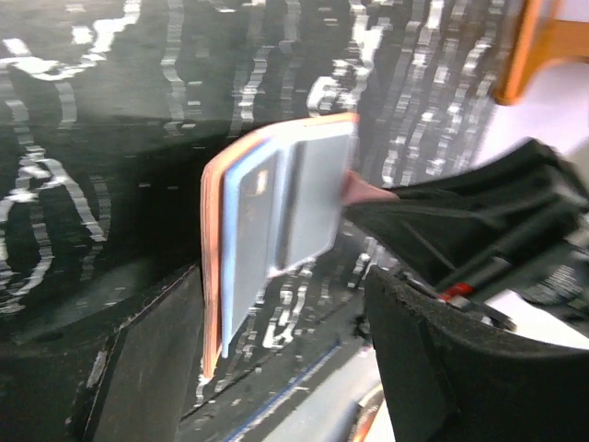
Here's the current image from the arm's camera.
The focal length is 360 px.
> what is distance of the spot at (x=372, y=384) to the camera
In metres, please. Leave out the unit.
0.738
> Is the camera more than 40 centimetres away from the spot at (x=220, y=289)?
no
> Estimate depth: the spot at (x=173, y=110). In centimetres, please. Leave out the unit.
13.7
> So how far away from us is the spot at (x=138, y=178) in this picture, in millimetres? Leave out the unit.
137
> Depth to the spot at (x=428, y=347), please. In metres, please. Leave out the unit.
0.079
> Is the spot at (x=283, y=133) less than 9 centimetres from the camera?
no
